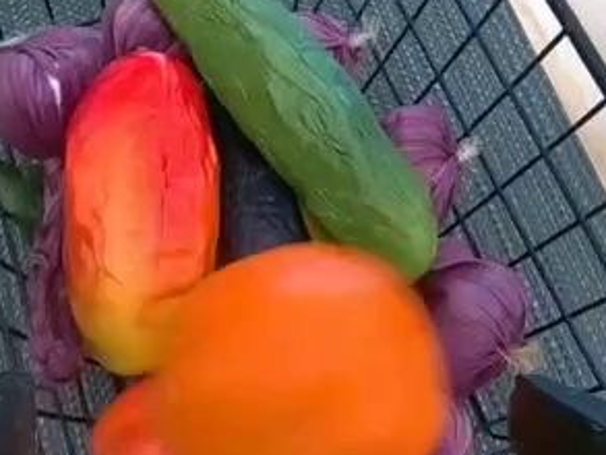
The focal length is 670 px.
If I crop a thin strip at a time from the left side, which of the red-yellow pepper located at (133, 197) or the green cucumber stays in the picture longer?

The green cucumber

When pixel columns are numbered from the left, which object has the smaller column index, the green cucumber or the red-yellow pepper located at (133, 197)?

The red-yellow pepper

